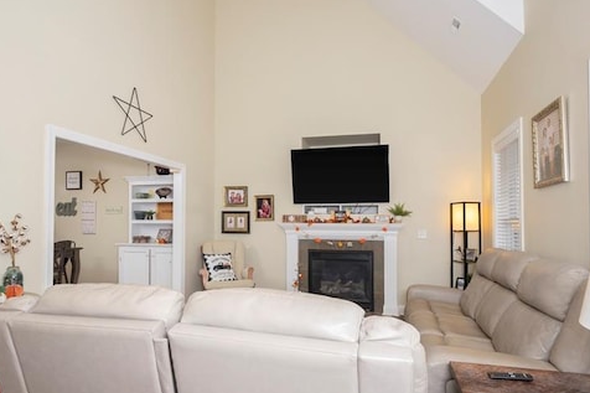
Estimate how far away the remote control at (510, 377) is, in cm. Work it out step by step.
Opposite edges: (487, 375), (533, 377)
Real span across the line of sight ≈ 19.2 cm
Span in pixels = sqrt((533 - 487)^2 + (377 - 375)^2) = 46 px
Focal length ≈ 370 px
Depth = focal length * real span / span in pixels = 370 * 19.2 / 46 = 154.4 cm
